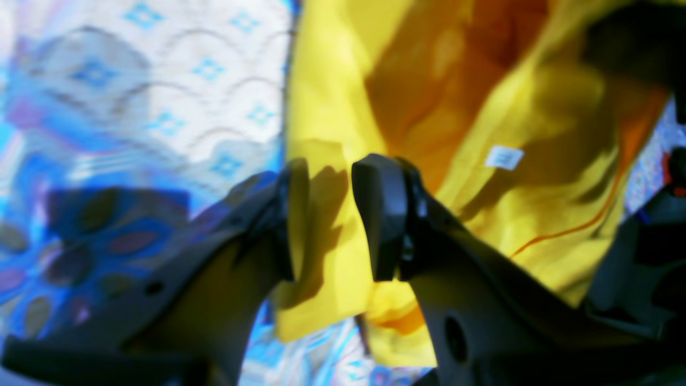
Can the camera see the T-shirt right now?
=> Yes.
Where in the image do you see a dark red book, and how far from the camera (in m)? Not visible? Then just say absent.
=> absent
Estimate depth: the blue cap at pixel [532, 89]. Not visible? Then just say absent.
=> absent
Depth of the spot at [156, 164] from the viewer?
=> Close to 0.119 m.
